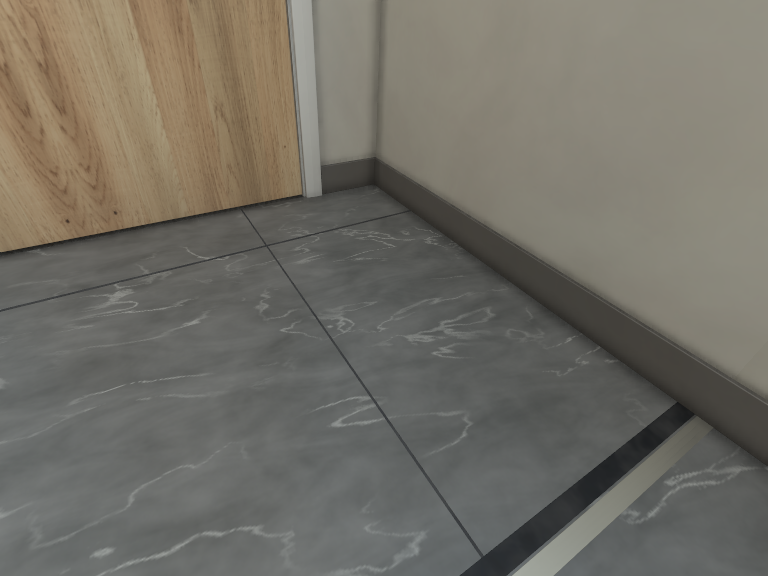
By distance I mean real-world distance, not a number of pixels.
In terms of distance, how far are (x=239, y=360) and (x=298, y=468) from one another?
0.766 feet

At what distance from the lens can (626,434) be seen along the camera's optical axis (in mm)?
600

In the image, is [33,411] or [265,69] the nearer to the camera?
[33,411]

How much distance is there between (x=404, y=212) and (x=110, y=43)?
2.531 feet

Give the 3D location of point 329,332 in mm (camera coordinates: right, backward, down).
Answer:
(-104, -747, 85)

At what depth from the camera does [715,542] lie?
0.485 meters

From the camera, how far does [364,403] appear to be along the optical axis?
0.623m

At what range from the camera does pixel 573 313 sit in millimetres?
780

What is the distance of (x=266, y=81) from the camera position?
989mm

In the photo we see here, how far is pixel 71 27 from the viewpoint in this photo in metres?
0.758

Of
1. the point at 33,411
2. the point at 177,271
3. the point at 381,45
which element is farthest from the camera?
the point at 381,45

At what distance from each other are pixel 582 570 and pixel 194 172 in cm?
111.1

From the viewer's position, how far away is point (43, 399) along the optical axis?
60.2 cm

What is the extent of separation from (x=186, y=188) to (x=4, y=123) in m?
0.350

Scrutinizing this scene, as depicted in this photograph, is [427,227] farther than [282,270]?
Yes

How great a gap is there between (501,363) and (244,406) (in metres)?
0.443

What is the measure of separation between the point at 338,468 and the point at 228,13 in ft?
3.182

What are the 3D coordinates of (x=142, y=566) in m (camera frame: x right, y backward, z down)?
(-0.271, -0.438, 0.312)

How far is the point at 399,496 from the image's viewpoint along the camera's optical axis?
511 millimetres

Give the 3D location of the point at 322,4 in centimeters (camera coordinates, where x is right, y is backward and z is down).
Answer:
(-15.1, -96.0, -69.7)

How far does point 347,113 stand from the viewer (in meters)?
1.145

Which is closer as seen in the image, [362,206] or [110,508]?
[110,508]

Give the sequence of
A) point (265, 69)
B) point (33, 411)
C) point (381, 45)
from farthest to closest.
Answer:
point (381, 45)
point (265, 69)
point (33, 411)
